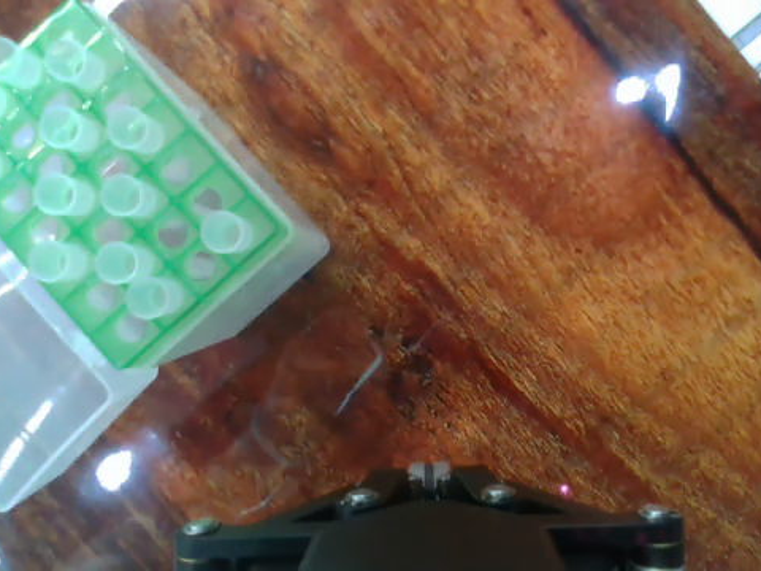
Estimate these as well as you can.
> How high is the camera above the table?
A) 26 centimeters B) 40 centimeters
B
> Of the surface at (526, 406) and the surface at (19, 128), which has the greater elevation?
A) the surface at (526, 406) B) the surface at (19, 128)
B
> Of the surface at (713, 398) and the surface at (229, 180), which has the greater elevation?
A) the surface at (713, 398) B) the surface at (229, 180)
B
